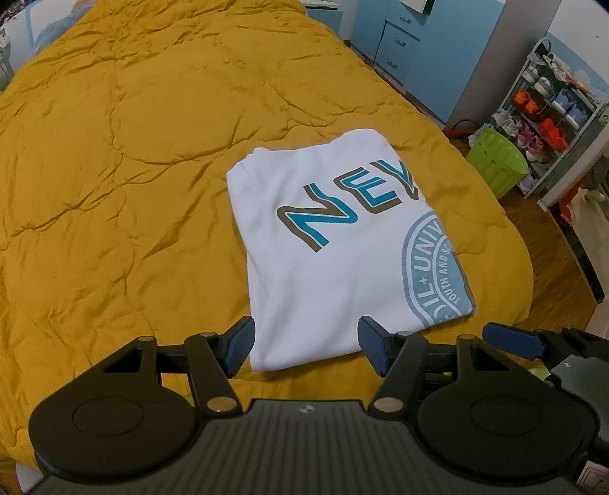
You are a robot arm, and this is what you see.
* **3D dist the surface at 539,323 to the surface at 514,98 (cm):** 131.4
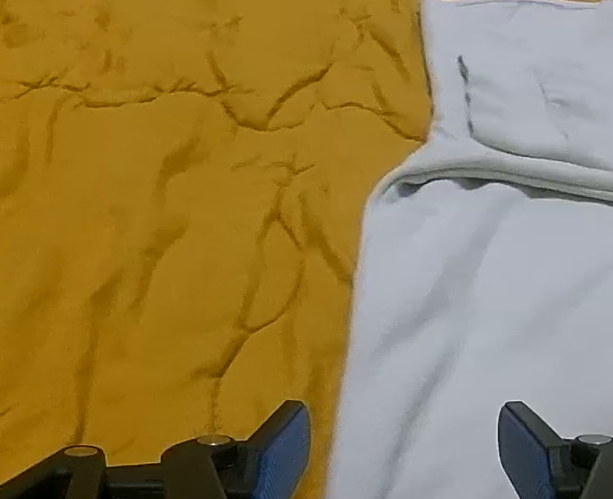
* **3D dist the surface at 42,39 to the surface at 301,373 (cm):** 35.1
